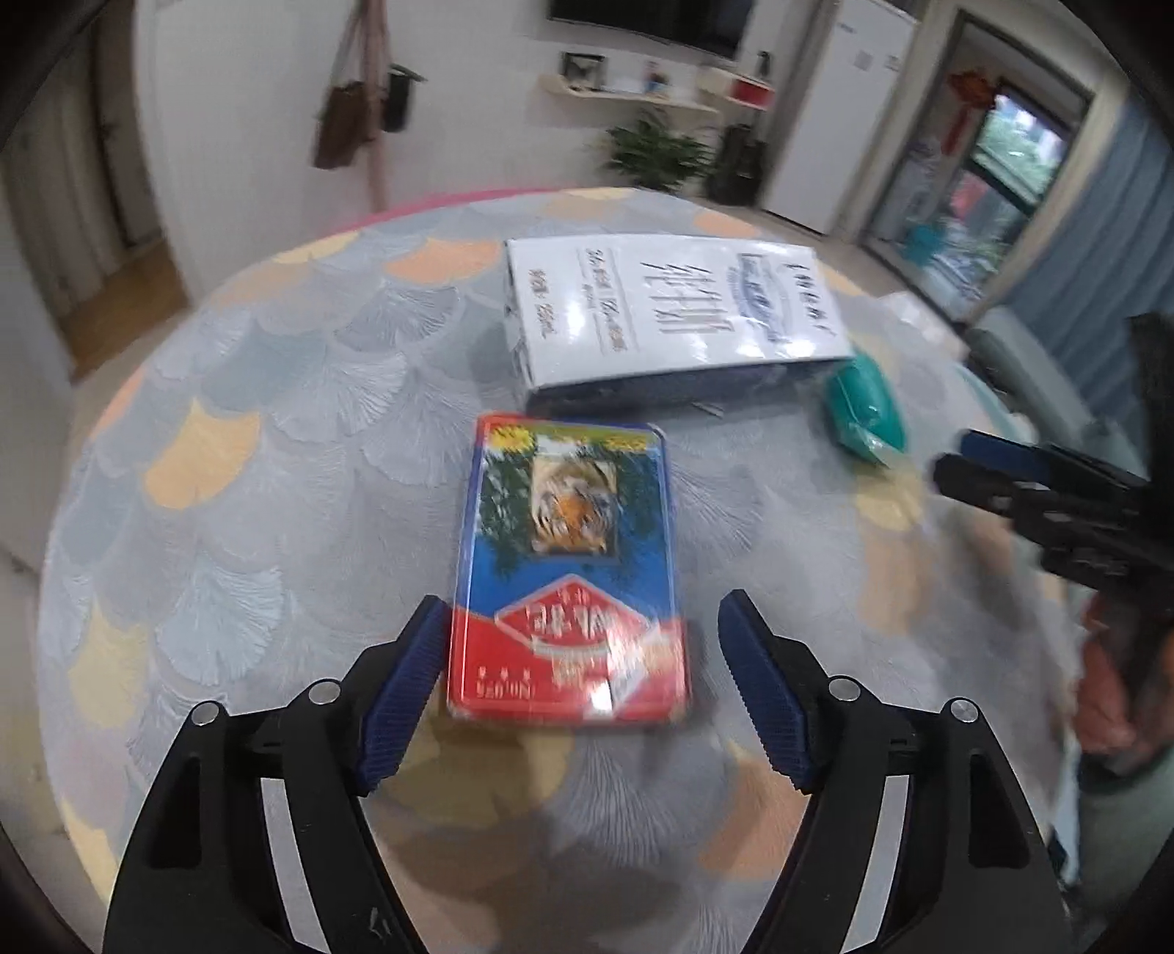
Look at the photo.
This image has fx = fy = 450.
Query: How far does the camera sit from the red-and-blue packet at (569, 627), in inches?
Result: 4.1in
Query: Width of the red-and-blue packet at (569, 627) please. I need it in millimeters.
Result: 55mm
